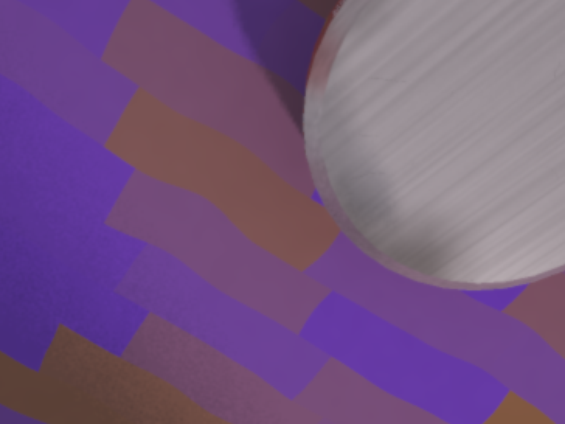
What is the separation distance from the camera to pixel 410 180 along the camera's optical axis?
14.5 centimetres

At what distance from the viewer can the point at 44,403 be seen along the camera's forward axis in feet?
0.705

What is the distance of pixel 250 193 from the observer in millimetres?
185

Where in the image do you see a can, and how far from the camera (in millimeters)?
[489,107], 139 millimeters

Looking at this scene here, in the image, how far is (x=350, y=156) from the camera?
144 mm

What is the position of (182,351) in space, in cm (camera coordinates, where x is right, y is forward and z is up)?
(-3.3, 20.5, -4.6)

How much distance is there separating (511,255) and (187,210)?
9.2 cm

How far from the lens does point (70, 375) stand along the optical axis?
8.28 inches

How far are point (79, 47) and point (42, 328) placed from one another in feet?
0.303

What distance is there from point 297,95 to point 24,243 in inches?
3.79

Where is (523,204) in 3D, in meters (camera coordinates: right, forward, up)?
(0.055, 0.146, 0.002)

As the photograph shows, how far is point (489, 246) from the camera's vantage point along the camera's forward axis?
15.0 centimetres

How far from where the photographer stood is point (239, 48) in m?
0.171

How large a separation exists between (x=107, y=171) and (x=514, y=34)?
0.115 meters

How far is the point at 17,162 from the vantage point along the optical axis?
0.185 meters
